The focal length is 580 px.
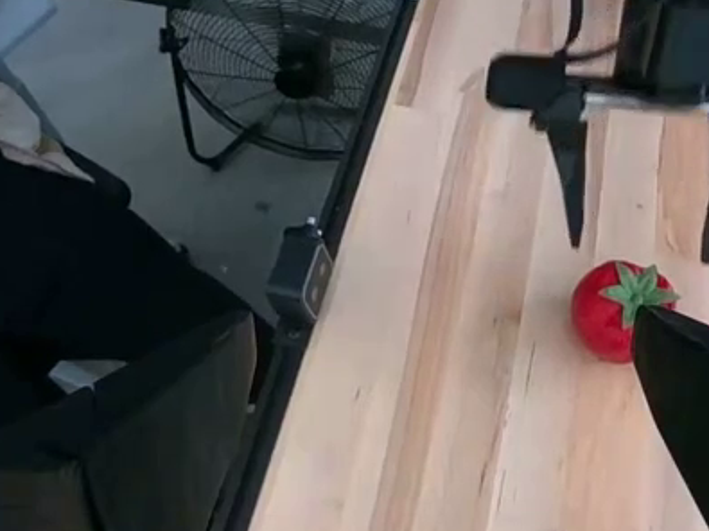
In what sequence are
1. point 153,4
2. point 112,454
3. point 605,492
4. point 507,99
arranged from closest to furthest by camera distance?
1. point 112,454
2. point 507,99
3. point 605,492
4. point 153,4

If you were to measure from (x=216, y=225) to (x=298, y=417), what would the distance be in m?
1.105

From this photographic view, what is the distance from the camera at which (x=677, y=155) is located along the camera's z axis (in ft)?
1.483

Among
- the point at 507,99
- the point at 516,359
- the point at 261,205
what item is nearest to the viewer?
the point at 507,99

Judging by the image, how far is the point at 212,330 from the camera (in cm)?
9.5

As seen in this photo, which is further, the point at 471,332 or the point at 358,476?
the point at 471,332

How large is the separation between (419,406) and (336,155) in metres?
1.120

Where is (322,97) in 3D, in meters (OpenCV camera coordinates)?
(-0.069, -0.370, 1.282)

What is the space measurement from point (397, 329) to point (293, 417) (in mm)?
91

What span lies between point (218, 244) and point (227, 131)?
1.023 ft

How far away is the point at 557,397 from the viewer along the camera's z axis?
382 mm

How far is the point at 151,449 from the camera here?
0.073 m

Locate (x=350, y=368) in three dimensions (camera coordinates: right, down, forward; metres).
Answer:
(-0.001, 0.070, 0.401)

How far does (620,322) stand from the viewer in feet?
1.129

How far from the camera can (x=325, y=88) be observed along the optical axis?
1.262m

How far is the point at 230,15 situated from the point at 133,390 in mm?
1185

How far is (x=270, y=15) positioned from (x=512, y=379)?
3.130 ft

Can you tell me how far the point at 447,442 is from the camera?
377 mm

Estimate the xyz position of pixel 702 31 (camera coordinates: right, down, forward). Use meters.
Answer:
(0.149, -0.100, 0.232)

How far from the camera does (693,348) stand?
0.085 m

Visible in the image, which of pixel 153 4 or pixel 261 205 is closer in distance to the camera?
pixel 261 205

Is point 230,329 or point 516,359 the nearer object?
point 230,329

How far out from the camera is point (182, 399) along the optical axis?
80 mm
